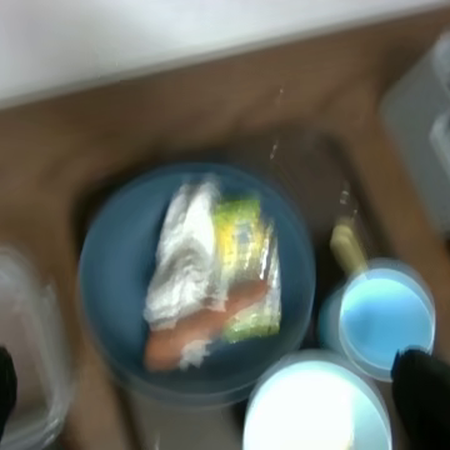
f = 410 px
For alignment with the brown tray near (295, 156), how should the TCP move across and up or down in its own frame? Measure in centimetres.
The alignment correction needed for the brown tray near (295, 156) in the tool frame is 10.1 cm right and 5.6 cm down.
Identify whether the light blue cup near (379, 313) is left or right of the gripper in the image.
Hmm, right.
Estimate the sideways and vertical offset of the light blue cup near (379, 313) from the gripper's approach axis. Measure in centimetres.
Move the gripper 15.2 cm right and 14.8 cm down.
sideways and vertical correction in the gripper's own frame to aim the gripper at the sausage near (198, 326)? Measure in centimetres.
The in-plane displacement from the gripper axis to the sausage near (198, 326) amounts to 0.4 cm left and 16.3 cm down.
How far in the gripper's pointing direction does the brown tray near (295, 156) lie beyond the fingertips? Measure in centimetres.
I'd say 36.2 cm.
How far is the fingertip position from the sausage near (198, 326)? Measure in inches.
I estimate 10.4 in.
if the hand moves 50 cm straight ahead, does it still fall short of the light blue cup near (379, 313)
no
